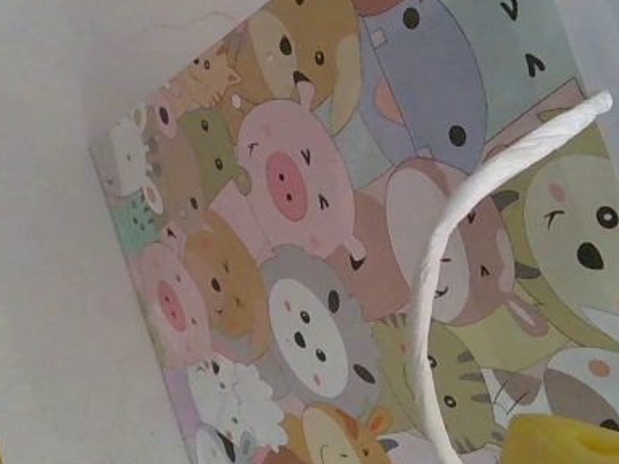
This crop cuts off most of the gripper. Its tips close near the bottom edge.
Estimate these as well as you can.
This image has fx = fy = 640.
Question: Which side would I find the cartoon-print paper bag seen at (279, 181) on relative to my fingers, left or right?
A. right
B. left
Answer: A

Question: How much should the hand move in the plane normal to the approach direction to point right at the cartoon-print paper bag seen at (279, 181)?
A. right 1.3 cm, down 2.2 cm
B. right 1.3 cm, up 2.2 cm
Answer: A

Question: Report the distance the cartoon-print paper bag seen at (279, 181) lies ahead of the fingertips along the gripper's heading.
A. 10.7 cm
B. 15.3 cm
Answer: B

